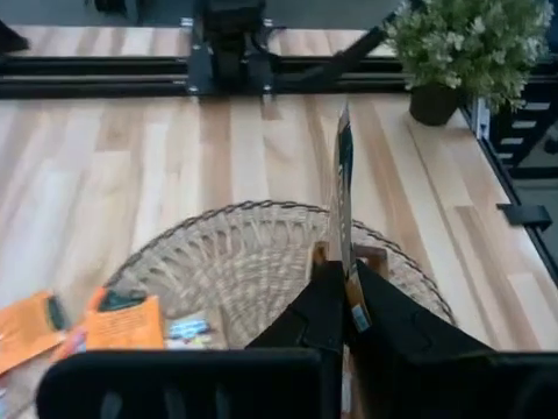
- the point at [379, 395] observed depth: 70 millimetres
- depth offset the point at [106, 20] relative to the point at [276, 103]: 1605 millimetres
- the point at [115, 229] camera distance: 439 millimetres
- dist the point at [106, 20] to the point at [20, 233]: 2162 millimetres
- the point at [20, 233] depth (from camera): 434 millimetres
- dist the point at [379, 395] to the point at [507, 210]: 486 millimetres
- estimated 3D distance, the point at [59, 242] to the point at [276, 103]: 340 millimetres
